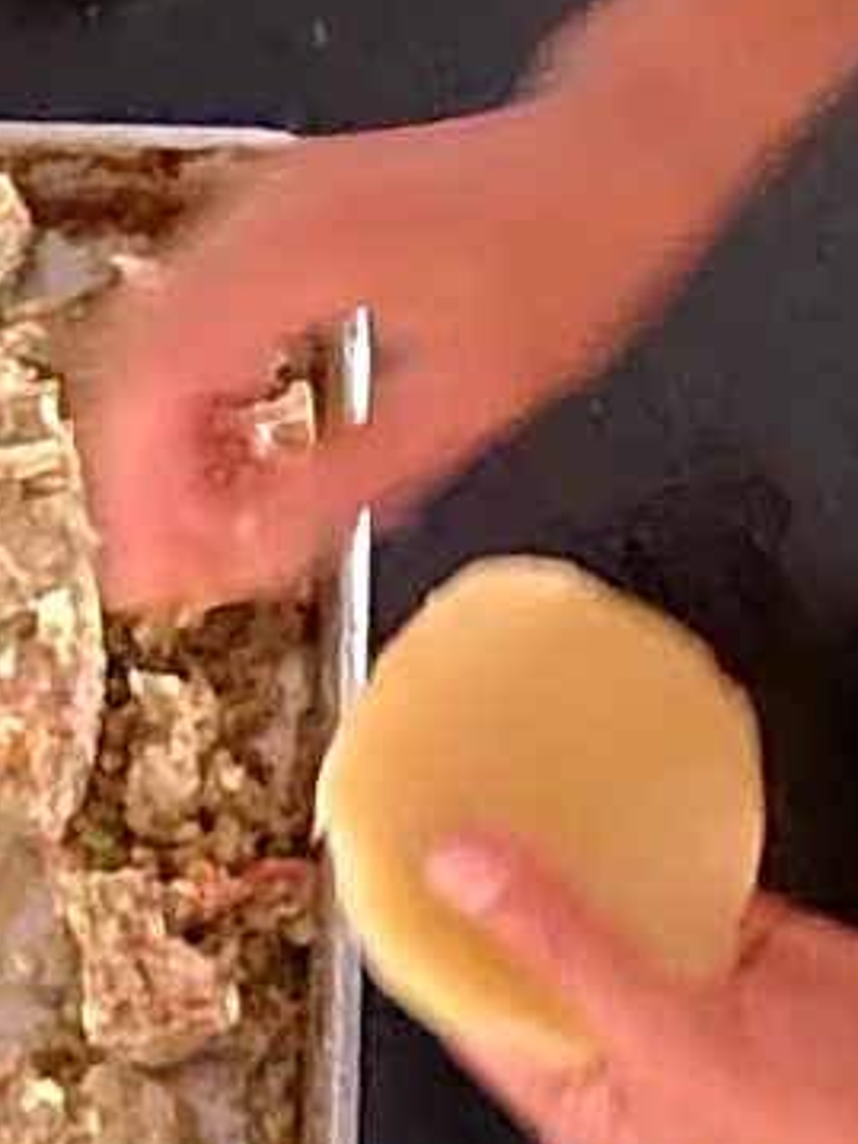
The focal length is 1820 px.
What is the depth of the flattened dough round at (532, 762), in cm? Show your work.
Edge pixels: (544, 559), (544, 1062)
Real size ≈ 10.6 cm
Apparent size = 1062 - 559 = 503 px
Depth = focal length · real size / apparent size = 1820 · 10.6 / 503 = 38.4 cm
